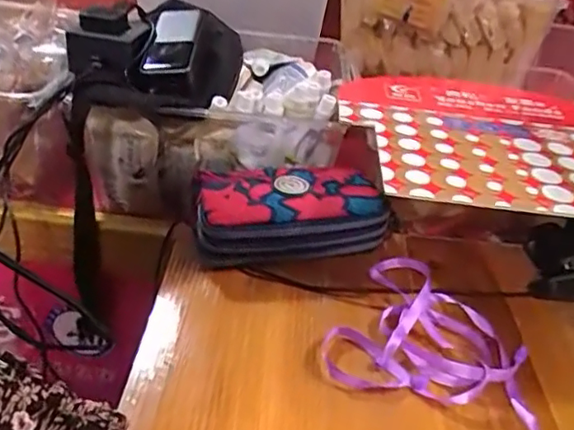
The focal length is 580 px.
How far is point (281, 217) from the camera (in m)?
0.536
